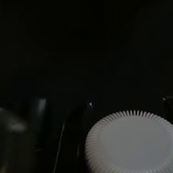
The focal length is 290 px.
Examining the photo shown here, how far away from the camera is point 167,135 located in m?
0.074

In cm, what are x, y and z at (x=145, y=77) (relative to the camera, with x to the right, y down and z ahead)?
(13.2, -2.1, 62.8)

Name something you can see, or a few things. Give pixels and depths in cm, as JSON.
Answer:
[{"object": "white ribbed cap", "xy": [135, 161], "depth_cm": 7.0}]

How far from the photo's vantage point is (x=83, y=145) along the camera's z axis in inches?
2.88

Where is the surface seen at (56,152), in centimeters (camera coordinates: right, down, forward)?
(-0.7, 1.5, 6.8)

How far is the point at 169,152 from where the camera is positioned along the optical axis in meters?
0.070

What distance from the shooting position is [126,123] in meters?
0.076

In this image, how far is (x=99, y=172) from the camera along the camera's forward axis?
0.233ft

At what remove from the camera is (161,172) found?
0.220 feet

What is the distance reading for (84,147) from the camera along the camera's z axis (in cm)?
7.3

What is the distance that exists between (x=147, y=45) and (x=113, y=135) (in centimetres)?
57.2

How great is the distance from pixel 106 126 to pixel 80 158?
10 mm

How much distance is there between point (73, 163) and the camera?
69mm
